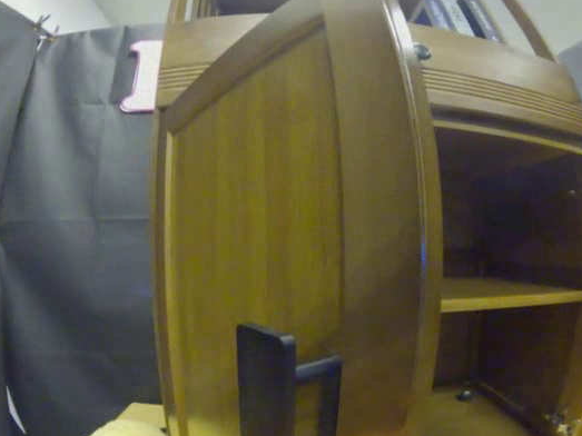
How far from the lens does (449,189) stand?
708 millimetres

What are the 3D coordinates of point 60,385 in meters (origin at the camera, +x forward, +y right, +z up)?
(0.709, -0.620, -0.492)

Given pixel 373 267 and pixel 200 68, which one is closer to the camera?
pixel 373 267

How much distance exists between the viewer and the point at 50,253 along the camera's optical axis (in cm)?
77.7

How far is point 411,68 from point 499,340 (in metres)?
0.70

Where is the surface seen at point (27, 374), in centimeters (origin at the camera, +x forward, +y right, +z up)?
(68.0, -71.6, -45.5)

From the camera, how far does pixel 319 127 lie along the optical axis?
17.1cm

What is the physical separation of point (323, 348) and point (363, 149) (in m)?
0.10

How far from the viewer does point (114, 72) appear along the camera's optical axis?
94.1 cm

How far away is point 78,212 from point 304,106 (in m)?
0.86

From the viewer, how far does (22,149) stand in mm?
809

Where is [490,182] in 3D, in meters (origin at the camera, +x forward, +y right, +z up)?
(0.680, 0.427, 0.101)

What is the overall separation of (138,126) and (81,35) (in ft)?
1.78

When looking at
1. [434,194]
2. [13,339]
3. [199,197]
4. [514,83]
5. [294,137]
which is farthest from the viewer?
[13,339]

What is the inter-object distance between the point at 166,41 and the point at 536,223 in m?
0.66

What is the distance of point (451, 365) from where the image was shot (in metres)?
0.66

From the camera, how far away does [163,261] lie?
33.6 centimetres

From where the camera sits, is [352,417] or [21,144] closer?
[352,417]

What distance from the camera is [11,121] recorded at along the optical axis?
0.79m

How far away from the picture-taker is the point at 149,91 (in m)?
0.96

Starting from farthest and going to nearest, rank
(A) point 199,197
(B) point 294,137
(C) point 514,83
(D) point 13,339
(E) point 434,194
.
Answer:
(D) point 13,339, (C) point 514,83, (A) point 199,197, (B) point 294,137, (E) point 434,194

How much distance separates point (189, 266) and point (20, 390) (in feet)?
2.89

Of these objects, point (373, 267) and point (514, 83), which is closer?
point (373, 267)
